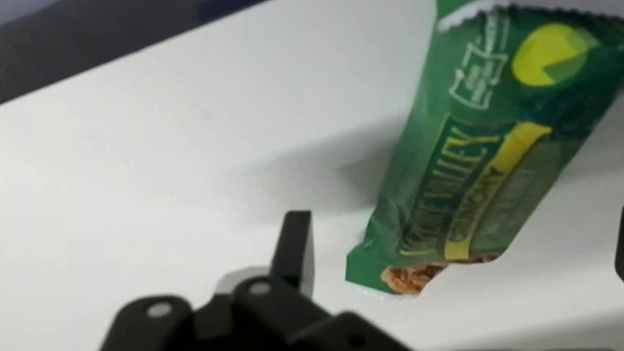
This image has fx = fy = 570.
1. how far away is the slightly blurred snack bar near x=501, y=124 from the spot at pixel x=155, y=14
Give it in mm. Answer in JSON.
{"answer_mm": 84}
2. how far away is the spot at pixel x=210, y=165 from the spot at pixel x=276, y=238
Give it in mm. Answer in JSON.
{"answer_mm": 42}
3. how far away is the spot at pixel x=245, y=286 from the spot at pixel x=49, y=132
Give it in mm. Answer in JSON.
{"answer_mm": 73}
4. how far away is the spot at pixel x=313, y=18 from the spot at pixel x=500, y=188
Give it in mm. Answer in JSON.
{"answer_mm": 60}
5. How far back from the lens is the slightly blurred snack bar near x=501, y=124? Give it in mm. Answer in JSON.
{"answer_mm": 117}
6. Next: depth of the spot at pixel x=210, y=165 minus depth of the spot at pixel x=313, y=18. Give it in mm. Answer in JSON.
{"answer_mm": 39}
